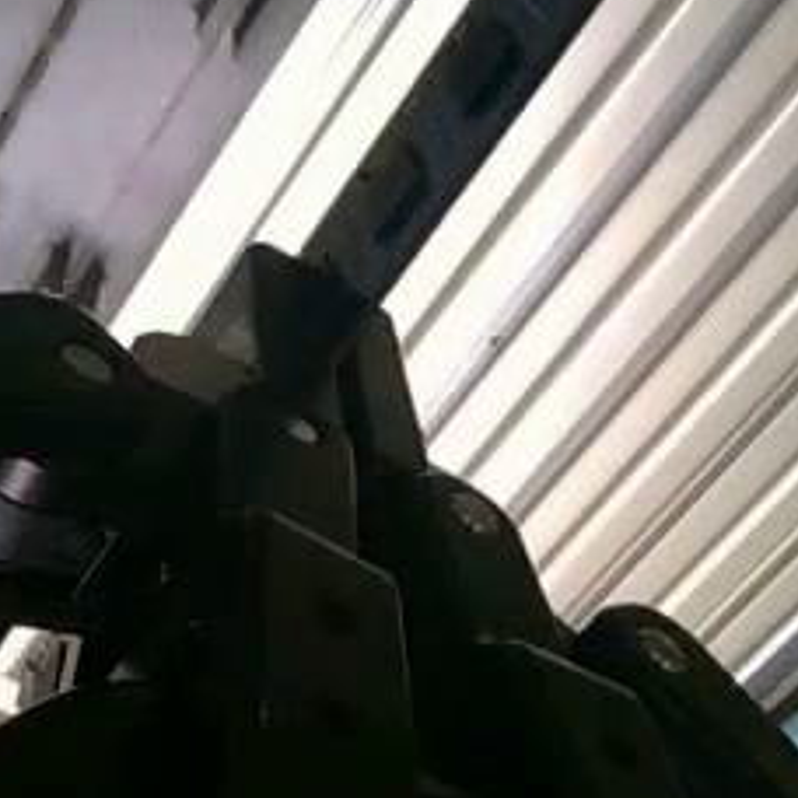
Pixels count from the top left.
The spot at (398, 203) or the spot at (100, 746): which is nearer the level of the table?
the spot at (398, 203)

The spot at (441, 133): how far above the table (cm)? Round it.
21 centimeters

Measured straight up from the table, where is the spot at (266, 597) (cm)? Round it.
27 centimeters

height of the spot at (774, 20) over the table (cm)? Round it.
0 centimeters

